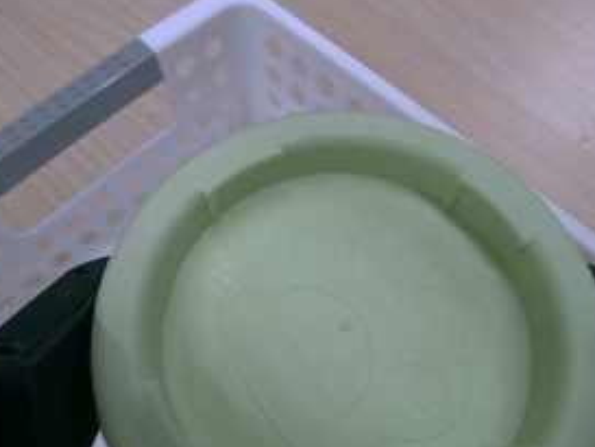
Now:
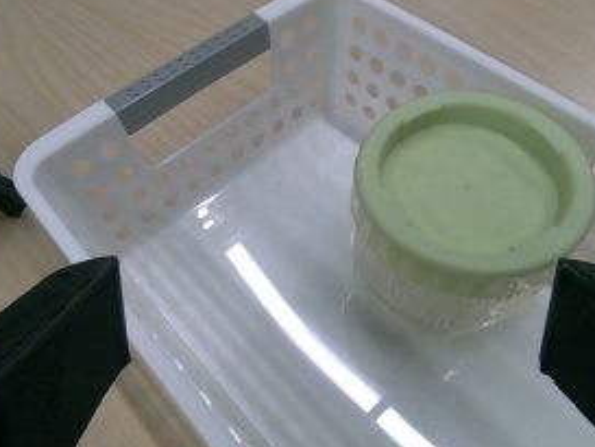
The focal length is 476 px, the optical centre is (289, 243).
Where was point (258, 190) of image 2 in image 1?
hidden
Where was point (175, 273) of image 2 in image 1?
hidden
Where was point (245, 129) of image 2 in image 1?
[145, 170]
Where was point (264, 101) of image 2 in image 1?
[166, 137]
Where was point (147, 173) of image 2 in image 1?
[18, 241]
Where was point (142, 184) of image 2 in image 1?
[15, 253]
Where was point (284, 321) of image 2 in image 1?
hidden
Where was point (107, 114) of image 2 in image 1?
out of view
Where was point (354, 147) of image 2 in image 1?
hidden
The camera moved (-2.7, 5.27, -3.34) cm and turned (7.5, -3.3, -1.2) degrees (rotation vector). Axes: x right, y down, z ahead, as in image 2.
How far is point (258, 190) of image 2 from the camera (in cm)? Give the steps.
In image 1: hidden, so can't triangulate
Estimated depth ≈ 25.4 cm
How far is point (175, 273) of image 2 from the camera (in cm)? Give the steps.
In image 1: hidden, so can't triangulate
Estimated depth ≈ 23.2 cm
